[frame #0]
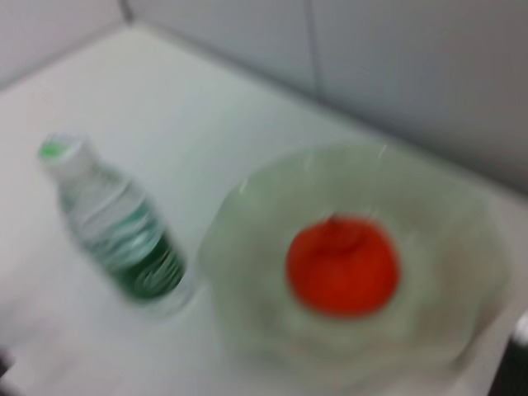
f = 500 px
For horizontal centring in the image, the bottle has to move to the right.
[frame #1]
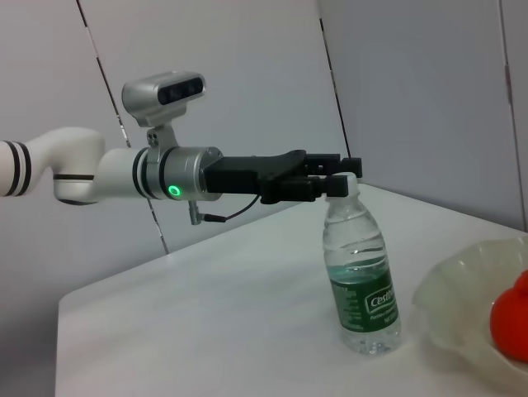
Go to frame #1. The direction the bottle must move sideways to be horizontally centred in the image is left.
